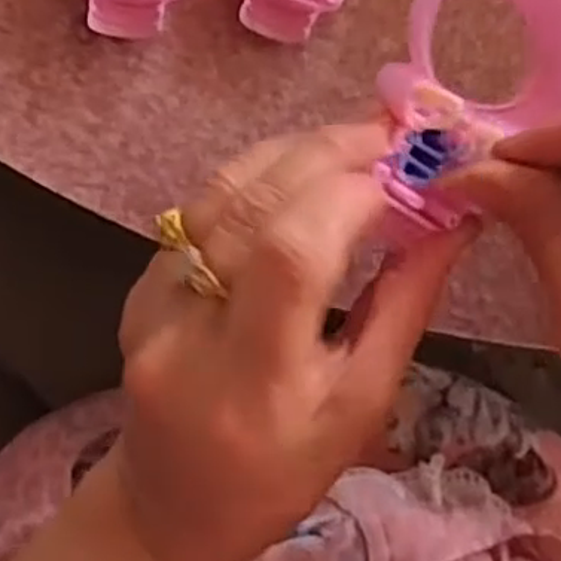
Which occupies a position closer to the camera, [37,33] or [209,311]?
[209,311]

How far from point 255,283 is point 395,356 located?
0.063 m

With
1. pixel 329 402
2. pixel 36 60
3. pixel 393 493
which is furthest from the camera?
pixel 393 493

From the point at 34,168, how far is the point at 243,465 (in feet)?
0.435

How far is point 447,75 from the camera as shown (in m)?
0.328

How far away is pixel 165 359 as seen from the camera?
215 mm

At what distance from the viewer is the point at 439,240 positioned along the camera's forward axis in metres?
0.257

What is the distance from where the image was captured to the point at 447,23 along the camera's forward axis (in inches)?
13.01

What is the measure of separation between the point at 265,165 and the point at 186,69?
3.57 inches

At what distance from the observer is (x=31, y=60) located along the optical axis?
0.295 metres

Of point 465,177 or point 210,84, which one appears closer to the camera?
point 465,177

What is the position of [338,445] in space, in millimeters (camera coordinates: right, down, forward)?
(15, 44, 251)

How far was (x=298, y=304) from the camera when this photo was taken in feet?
0.660

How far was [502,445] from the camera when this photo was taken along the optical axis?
1.263 ft

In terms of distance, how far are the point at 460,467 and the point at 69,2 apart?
23.3 centimetres

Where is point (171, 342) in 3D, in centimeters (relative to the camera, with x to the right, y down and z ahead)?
(-2.6, 1.5, 21.7)

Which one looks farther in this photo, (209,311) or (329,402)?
(329,402)

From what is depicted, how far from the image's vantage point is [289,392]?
21.1 cm

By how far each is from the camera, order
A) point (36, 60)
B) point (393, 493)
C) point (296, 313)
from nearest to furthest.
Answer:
point (296, 313) → point (36, 60) → point (393, 493)

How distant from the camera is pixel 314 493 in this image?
0.259m

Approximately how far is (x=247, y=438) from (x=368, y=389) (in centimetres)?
4.9

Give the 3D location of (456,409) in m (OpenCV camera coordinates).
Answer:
(0.068, 0.050, 0.374)

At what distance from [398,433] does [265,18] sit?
169 mm
